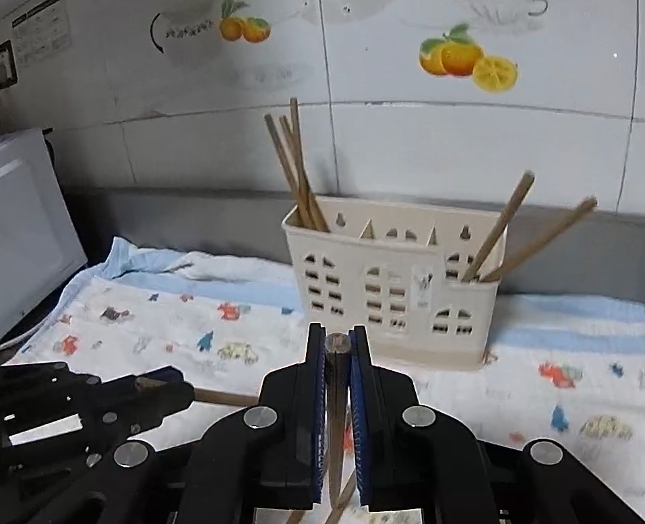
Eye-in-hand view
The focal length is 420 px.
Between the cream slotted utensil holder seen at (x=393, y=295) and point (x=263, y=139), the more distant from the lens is point (x=263, y=139).
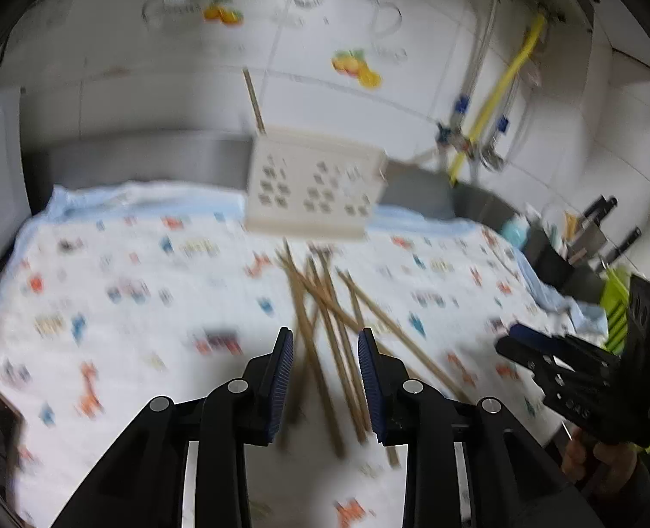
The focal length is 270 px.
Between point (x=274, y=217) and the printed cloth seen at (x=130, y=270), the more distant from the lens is point (x=274, y=217).
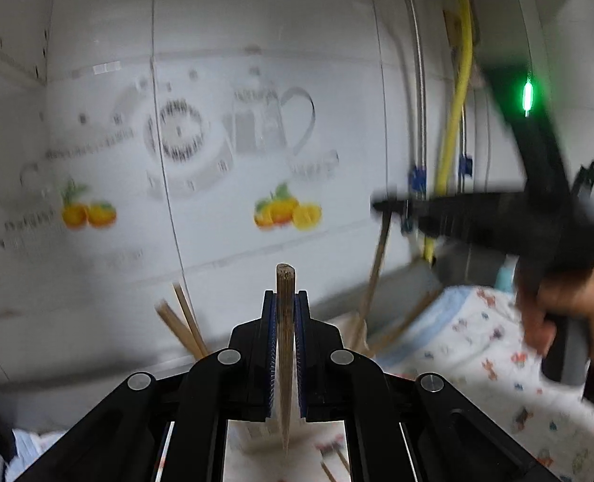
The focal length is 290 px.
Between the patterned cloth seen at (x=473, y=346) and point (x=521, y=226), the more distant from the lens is the patterned cloth seen at (x=473, y=346).
